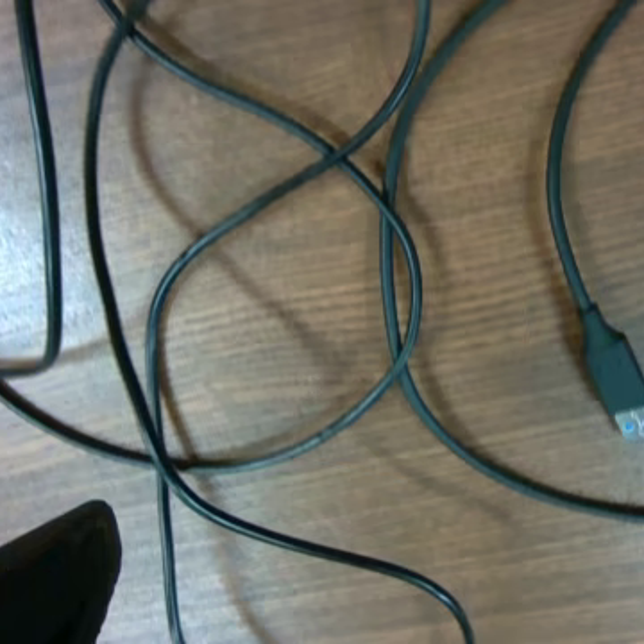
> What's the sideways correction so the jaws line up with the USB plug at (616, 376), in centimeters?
Right by 6.6 cm
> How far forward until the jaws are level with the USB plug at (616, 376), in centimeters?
Roughly 8.5 cm
